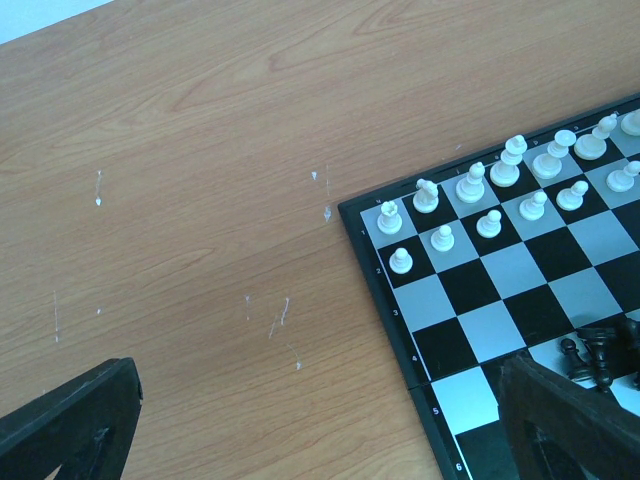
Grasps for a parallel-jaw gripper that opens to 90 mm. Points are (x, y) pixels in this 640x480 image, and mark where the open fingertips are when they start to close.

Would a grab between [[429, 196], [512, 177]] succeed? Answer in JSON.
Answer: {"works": false, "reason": "blocked"}

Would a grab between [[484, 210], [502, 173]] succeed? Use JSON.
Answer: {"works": false, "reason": "slips"}

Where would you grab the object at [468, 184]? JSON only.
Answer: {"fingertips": [[451, 163], [489, 209]]}

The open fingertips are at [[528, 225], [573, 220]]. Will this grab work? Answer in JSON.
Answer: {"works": false, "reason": "slips"}

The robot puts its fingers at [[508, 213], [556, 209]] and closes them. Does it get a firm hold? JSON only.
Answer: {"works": true}

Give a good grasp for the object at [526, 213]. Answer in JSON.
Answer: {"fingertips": [[527, 189], [535, 230]]}

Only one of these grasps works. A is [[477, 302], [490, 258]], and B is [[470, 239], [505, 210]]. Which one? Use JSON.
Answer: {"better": "B", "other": "misses"}

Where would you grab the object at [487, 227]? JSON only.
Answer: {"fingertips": [[486, 247], [493, 207]]}

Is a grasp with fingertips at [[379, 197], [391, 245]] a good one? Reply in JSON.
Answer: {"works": true}

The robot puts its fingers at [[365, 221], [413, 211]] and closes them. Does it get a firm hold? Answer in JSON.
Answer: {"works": true}

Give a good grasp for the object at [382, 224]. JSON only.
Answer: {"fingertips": [[365, 223], [414, 218]]}

